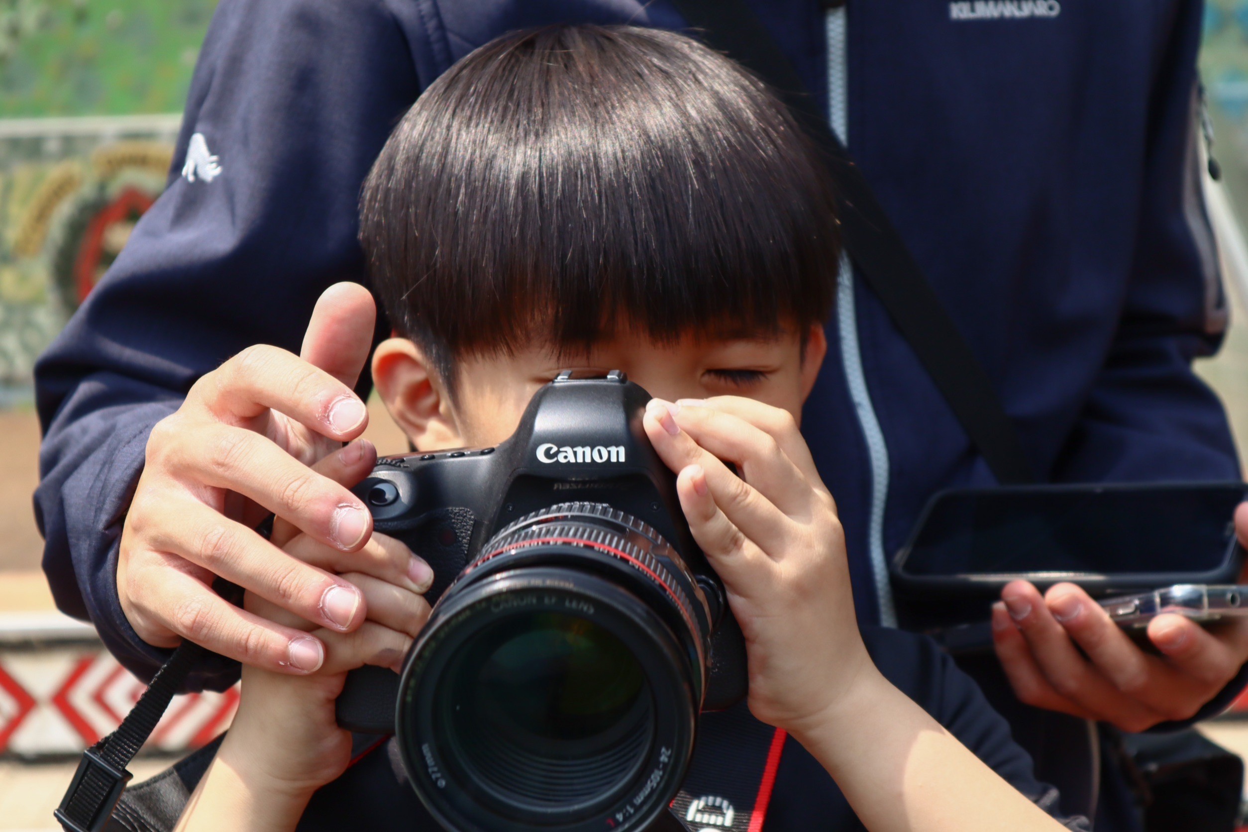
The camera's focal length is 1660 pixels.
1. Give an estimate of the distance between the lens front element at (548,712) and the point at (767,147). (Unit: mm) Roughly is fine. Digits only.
216
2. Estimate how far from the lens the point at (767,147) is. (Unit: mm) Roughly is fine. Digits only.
572
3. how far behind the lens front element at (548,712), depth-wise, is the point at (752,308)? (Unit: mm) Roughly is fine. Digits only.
84
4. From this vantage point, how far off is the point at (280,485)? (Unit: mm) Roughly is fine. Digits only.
478
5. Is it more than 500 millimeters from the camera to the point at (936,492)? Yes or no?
Yes
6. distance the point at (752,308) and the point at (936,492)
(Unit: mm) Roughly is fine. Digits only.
146
